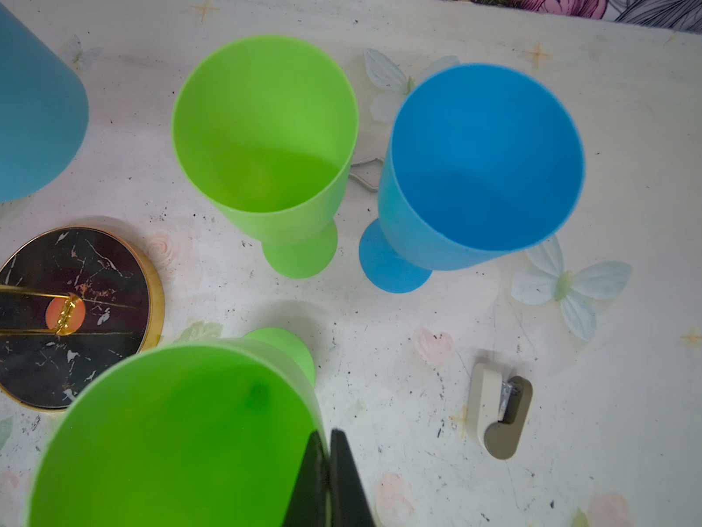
**What distance is the surface at [531, 399] from the camera at (millimeters)?**
277 millimetres.

**Is the surface at [617, 121] nearer the camera than the surface at [635, 465], or is it the reverse?**
The surface at [635, 465].

**Next, the distance between the surface at [413, 326] and the surface at [531, 399]. (in millimeters)**
121 millimetres.

**Let me check the distance from the surface at [272, 127] to the surface at [617, 121]. (in millimeters)**
370 millimetres.

**whats closer to the camera the surface at [272, 127] or the surface at [454, 27]**
The surface at [272, 127].

